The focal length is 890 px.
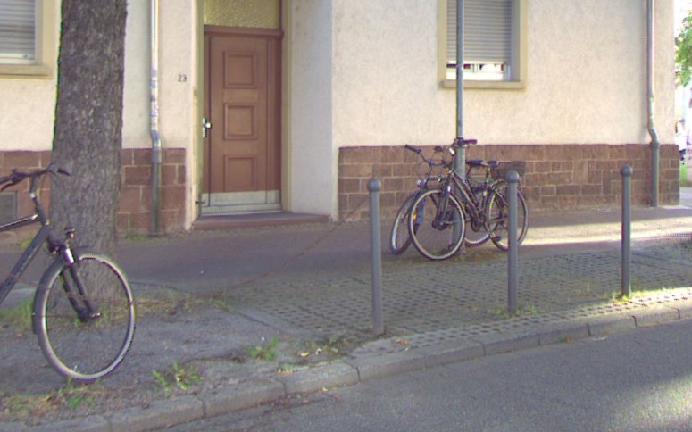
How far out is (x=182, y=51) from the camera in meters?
10.3

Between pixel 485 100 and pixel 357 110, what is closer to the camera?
pixel 357 110

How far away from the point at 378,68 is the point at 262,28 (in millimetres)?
1608

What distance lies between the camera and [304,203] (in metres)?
11.8

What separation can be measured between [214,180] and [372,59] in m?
2.58

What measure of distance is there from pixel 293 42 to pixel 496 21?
3.06m

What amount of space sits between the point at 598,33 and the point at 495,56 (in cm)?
174

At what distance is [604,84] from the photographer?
43.5 ft

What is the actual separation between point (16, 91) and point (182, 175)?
6.89ft

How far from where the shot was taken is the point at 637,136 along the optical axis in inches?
534

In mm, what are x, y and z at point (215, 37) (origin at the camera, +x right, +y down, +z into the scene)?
(-1686, -2216, 11237)

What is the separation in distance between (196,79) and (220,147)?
1.06m

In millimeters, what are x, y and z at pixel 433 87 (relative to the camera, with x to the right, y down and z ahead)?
(1202, -1687, 12083)

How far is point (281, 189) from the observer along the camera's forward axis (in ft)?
39.0

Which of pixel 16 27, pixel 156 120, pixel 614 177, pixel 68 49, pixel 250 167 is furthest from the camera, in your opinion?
pixel 614 177

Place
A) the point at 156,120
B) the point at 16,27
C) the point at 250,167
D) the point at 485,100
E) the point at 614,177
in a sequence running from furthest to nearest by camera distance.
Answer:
the point at 614,177 > the point at 485,100 > the point at 250,167 > the point at 156,120 > the point at 16,27

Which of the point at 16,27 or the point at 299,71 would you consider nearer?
the point at 16,27

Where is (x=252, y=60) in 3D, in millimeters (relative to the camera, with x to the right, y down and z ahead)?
(-1241, -1971, 11507)

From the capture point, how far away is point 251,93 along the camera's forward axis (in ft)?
37.9

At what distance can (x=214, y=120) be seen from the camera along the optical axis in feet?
37.2

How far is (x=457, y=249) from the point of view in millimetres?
9029

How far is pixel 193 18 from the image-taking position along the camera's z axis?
10.3m

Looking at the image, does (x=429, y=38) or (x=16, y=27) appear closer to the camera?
(x=16, y=27)
